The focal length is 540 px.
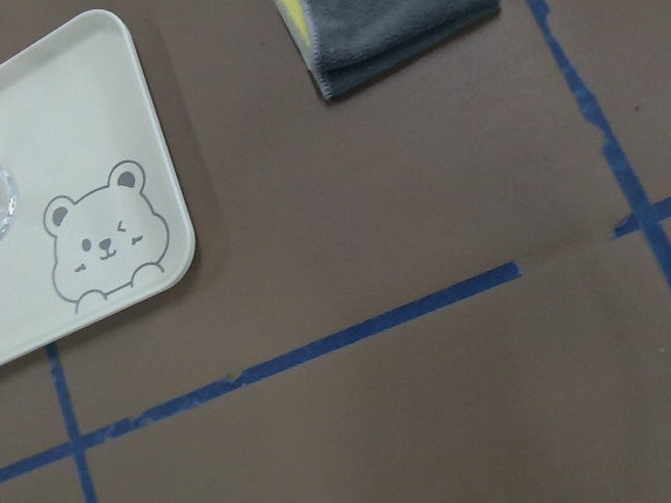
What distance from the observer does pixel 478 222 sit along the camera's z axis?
1.056 ft

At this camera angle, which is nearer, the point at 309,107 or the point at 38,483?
the point at 309,107

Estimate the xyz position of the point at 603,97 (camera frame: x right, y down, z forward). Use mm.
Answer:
(153, -88, 308)

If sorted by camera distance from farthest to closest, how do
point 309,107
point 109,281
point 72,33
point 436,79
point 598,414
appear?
point 72,33
point 109,281
point 309,107
point 436,79
point 598,414

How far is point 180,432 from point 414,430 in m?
0.157

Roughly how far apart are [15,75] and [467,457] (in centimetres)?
43.6

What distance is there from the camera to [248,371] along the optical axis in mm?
355

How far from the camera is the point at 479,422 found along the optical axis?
31.3 centimetres

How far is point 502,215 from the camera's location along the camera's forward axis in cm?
31.8

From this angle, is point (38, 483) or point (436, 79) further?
point (38, 483)

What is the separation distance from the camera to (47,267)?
0.406m

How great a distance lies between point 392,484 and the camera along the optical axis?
323 mm

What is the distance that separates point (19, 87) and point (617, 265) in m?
0.451

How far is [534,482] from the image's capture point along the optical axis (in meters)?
0.302

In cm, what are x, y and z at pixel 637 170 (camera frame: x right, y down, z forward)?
(16.7, -4.5, 30.0)

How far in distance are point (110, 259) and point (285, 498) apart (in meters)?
0.203

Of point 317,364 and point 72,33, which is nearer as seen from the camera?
point 317,364

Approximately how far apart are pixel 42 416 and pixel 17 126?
22.6 centimetres

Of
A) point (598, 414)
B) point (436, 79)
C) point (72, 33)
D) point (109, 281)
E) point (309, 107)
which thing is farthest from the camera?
point (72, 33)

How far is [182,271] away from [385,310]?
0.139 m

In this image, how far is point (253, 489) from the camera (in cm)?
34.7

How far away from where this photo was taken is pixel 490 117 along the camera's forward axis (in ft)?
1.066

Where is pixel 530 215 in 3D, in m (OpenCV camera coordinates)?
(0.113, -0.021, 0.314)
